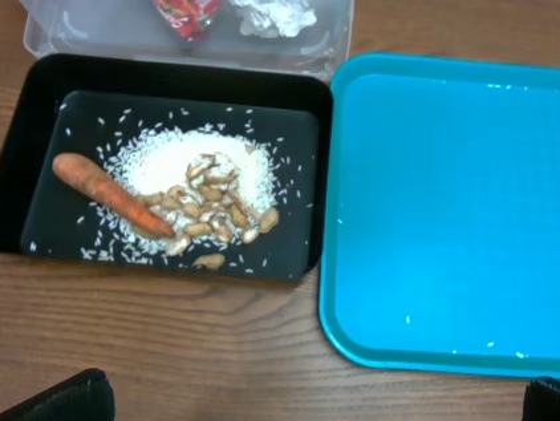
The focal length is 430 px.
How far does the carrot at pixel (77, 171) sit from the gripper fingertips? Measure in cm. approx. 34.6 cm
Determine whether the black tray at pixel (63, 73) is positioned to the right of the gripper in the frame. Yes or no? no
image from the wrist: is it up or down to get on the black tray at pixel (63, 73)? up
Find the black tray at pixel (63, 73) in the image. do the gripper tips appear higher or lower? lower
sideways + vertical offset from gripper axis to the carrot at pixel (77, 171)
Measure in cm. left by 20.3 cm; down by 3.5 cm
